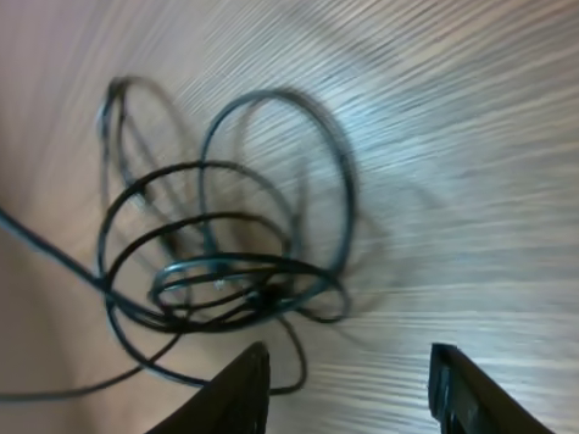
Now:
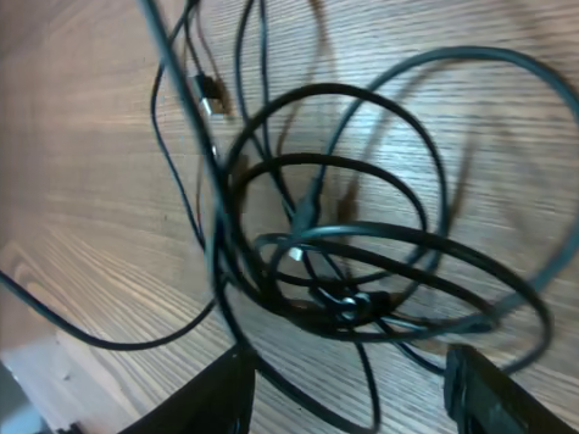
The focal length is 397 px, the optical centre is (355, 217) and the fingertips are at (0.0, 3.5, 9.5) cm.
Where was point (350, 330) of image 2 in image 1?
[265, 317]
